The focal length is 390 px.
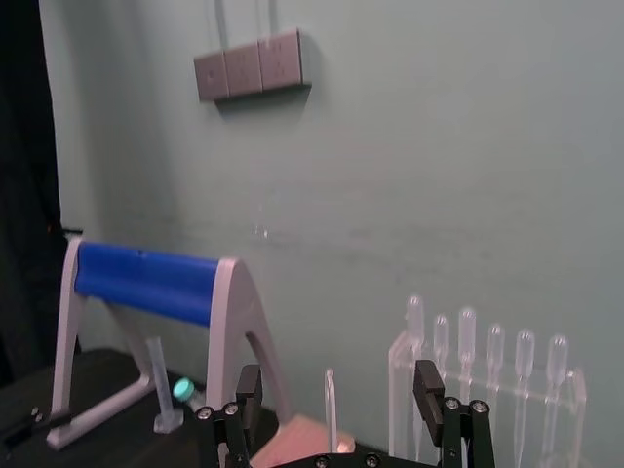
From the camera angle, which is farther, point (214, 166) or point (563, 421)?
point (214, 166)

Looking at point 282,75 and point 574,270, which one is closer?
point 574,270

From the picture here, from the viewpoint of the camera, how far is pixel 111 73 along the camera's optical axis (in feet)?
3.259

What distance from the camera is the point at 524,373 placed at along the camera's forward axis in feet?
1.054

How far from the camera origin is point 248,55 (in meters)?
0.712

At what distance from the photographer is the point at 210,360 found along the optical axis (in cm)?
38.2

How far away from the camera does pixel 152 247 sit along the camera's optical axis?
1090 millimetres

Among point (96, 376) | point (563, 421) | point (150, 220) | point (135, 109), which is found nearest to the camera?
point (563, 421)

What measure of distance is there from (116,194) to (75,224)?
0.301m

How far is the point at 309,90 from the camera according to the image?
70.5 centimetres

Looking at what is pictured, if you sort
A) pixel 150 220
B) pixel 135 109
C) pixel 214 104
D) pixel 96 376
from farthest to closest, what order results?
pixel 150 220 > pixel 135 109 > pixel 214 104 > pixel 96 376

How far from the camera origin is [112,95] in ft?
3.323

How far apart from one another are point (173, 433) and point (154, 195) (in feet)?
2.193

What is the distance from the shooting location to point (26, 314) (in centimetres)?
78.9

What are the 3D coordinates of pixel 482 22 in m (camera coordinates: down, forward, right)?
(-0.307, 0.537, 0.234)

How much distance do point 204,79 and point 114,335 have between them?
2.914ft

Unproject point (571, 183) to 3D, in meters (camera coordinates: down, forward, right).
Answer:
(-0.078, 0.524, 0.353)

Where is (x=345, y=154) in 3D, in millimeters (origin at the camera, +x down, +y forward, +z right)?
(-156, 698, 54)

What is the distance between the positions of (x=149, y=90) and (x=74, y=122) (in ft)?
1.243

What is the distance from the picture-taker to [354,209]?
0.717 meters

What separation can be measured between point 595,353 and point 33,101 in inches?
52.07

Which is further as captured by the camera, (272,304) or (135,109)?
(135,109)

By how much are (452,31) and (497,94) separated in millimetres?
114
